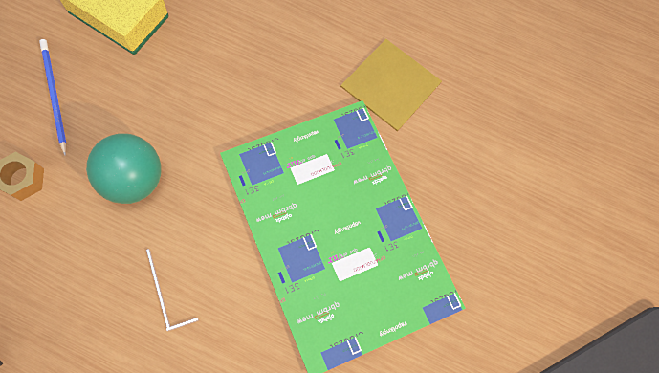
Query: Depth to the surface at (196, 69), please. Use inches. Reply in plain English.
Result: The range from the camera to the surface at (196, 69) is 21.7 in.
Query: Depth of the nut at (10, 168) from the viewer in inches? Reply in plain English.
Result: The estimated depth of the nut at (10, 168) from the camera is 19.2 in.
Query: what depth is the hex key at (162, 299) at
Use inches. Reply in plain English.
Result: Relative to the camera, the hex key at (162, 299) sits at a depth of 18.5 in.
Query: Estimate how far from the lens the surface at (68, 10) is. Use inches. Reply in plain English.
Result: Looking through the camera, the surface at (68, 10) is about 21.8 in away.
